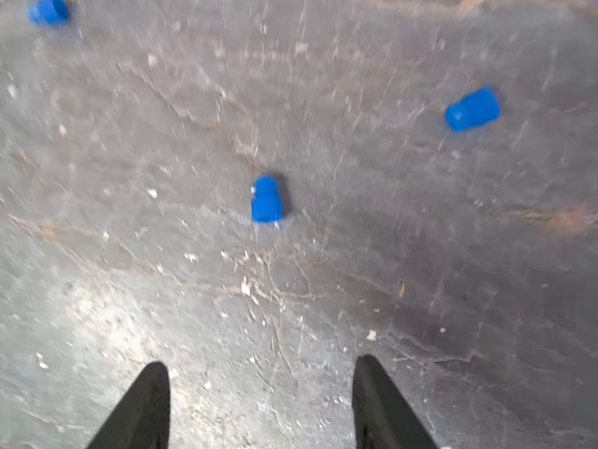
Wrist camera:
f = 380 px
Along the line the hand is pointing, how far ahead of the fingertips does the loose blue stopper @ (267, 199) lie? The gripper's remaining advance to be level with the loose blue stopper @ (267, 199) is 0.106 m.
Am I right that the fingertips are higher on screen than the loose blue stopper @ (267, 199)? No.
